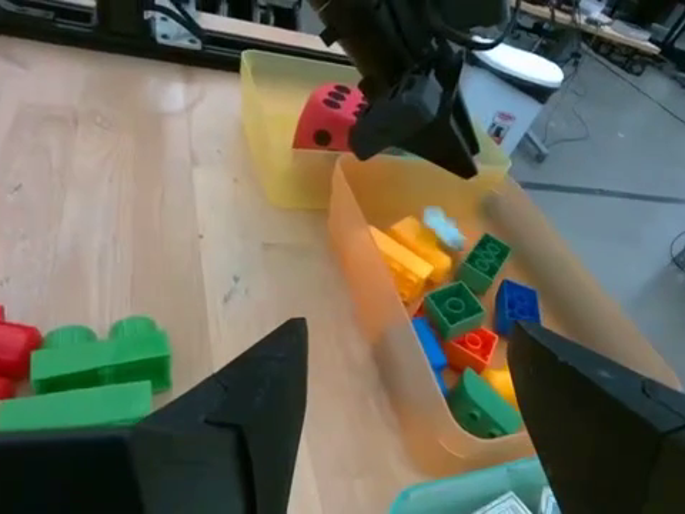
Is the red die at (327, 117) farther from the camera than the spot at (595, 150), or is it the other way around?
spot at (595, 150)
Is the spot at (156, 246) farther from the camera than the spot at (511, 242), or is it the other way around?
spot at (511, 242)
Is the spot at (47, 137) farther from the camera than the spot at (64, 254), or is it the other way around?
spot at (47, 137)
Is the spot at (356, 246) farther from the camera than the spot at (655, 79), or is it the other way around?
spot at (655, 79)
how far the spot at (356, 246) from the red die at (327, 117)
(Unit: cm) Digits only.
13.0
